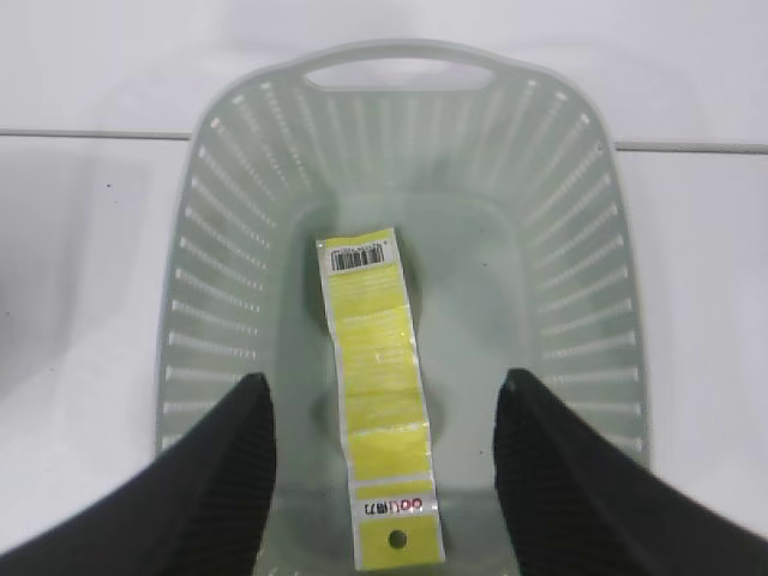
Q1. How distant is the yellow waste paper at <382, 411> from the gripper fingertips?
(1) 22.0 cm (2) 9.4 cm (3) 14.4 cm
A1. (3) 14.4 cm

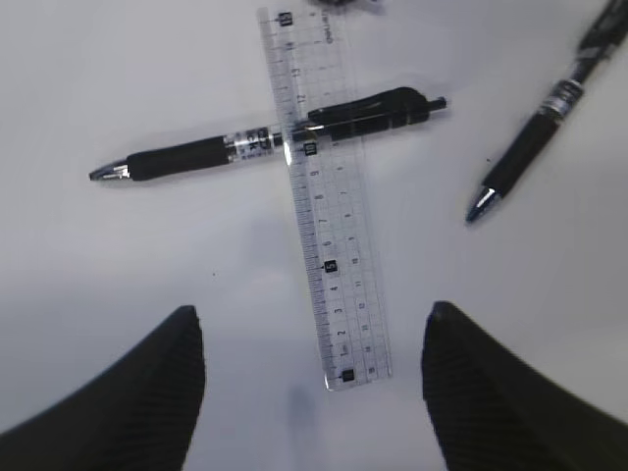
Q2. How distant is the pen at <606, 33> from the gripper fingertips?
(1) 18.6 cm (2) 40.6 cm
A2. (1) 18.6 cm

